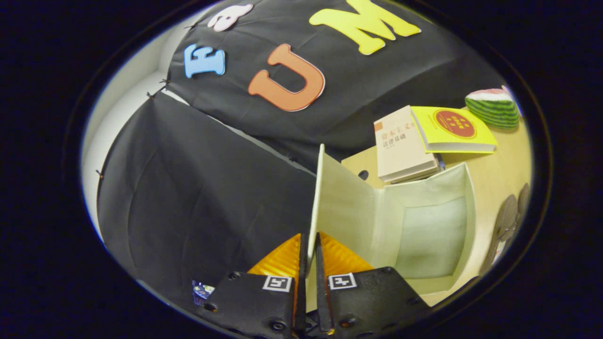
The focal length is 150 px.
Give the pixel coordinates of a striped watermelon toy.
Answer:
(494,108)

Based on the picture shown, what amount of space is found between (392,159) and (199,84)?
981 mm

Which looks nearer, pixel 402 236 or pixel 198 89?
pixel 402 236

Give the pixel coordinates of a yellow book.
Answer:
(452,129)

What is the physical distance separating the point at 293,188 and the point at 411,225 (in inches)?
25.58

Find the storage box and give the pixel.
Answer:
(464, 226)

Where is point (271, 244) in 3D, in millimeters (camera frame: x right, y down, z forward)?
(-176, 431, 679)

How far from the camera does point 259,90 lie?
1.823 ft

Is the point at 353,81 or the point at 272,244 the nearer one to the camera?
the point at 353,81

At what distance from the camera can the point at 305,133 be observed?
0.735 meters

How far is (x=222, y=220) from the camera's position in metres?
0.604

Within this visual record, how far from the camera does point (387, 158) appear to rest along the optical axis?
1.336ft

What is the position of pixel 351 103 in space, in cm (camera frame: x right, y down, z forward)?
(18.1, -31.3, 53.1)

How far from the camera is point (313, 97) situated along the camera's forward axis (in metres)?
0.548

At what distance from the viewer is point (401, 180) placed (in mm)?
393

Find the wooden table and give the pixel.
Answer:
(499,174)

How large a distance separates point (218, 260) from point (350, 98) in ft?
3.305

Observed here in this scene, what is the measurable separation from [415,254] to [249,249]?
0.698 m

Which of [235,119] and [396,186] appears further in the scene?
[235,119]

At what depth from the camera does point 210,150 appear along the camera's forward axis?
671mm

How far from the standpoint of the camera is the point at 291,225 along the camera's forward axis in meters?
0.769
